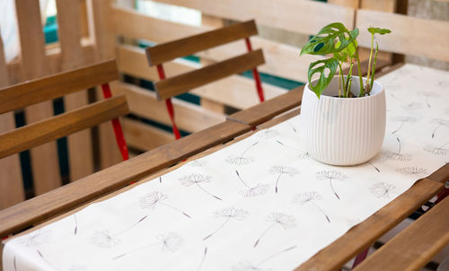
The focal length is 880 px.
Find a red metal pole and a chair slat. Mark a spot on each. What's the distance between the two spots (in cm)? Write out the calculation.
Red metal pole: at (117, 126), depth ≈ 221.5 cm
Chair slat: at (199, 42), depth ≈ 246.0 cm
Offset in the image plane ≈ 31.2 cm
Depth offset = 246.0 − 221.5 = 24.5 cm
Distance = √(offset in the image plane² + depth offset²) = √(31.2² + 24.5²) = 39.7 cm
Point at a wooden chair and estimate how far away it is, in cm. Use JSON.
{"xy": [206, 71], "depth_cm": 245.3}
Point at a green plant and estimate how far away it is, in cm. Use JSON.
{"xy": [340, 55], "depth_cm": 192.1}
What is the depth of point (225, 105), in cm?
312.1
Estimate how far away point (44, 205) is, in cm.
179.7
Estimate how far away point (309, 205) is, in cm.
178.8
